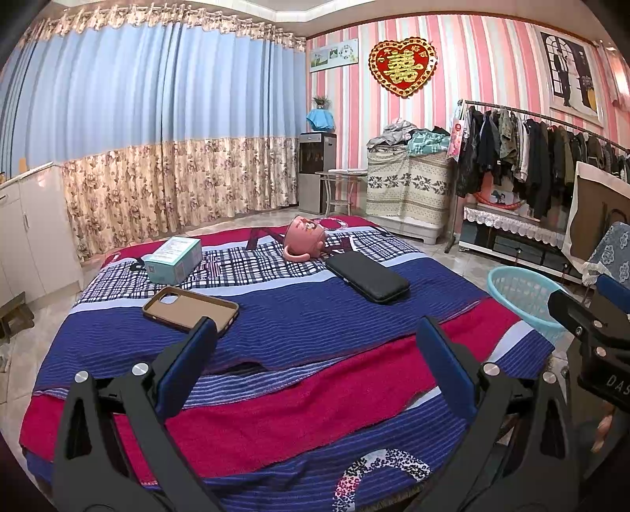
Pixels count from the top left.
### Give the depth of the surface at 346,105 relative to the camera.
2.67 m.

### Judging from the image, how far is the surface at 212,363 from the surface at 317,43?
3.87 m.

### Compared with the surface at 510,221, is the surface at 453,231 farther from the camera? Return a boolean.
True

### Relative to the camera, is the surface at 481,321 farther off than the surface at 317,43? Return a boolean.
False

### Out of the surface at 293,440 and the surface at 212,363, which is closer in?
The surface at 293,440.

### Measure how far the surface at 481,321 and the surface at 453,231 are from each other.
2.15 m.

### Give me the direct distance from the surface at 293,440 to the surface at 346,105.
3.24 m.

